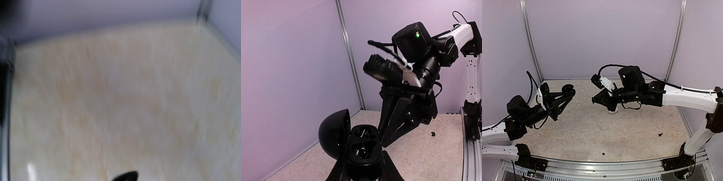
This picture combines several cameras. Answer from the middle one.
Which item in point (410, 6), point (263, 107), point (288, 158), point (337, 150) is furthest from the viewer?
point (410, 6)

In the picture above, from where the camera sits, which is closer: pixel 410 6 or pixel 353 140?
pixel 353 140

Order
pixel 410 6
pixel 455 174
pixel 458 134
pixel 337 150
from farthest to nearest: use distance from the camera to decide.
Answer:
pixel 410 6
pixel 458 134
pixel 455 174
pixel 337 150

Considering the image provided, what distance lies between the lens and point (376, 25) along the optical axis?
792 millimetres

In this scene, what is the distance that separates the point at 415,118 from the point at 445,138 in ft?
1.374

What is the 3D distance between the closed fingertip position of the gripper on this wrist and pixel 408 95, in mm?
125

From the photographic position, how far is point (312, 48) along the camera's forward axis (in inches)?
28.56

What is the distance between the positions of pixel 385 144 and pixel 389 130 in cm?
2.5

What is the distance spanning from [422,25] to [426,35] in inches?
0.90

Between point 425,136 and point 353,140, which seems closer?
point 353,140

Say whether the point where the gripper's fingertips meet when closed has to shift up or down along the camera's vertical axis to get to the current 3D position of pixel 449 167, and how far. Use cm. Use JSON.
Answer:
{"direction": "down", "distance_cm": 21.2}

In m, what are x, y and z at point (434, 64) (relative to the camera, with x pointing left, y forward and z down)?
(-0.143, 0.231, -0.052)

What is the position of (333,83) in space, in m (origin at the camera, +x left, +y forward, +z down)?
(0.186, 0.860, -0.045)

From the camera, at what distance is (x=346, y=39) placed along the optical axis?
0.943 m

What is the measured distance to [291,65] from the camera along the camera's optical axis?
62.1 cm

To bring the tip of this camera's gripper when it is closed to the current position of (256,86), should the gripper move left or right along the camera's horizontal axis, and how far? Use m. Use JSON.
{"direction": "left", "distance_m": 0.479}

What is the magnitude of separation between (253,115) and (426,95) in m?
0.651

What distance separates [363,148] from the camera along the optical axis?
3.13 inches

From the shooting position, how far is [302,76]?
67.8cm

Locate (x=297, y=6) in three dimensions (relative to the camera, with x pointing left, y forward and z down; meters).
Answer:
(0.380, 0.611, -0.494)

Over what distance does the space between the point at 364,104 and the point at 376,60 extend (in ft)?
3.078

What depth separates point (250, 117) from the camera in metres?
0.440

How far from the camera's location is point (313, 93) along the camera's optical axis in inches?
28.82

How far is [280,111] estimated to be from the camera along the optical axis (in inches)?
22.27

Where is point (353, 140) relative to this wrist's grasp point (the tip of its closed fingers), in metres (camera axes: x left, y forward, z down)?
(0.006, -0.011, -0.019)

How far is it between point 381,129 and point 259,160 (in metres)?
0.633

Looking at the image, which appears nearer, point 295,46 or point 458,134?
point 458,134
